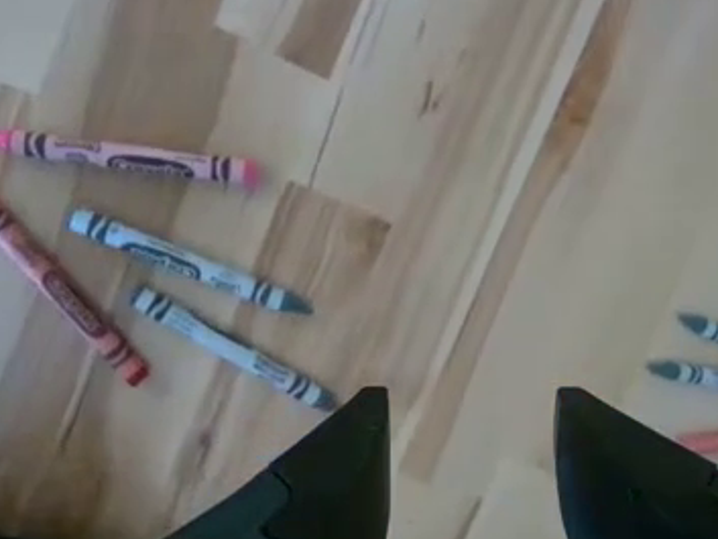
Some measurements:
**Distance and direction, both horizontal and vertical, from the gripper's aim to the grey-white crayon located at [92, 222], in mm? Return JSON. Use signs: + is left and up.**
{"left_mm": 125, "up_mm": 5}

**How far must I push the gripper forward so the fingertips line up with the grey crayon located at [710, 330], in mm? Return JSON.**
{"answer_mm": 189}

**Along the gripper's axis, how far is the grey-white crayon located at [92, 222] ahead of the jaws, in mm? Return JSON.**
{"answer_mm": 129}

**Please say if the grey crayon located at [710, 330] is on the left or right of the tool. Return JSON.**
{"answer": "right"}

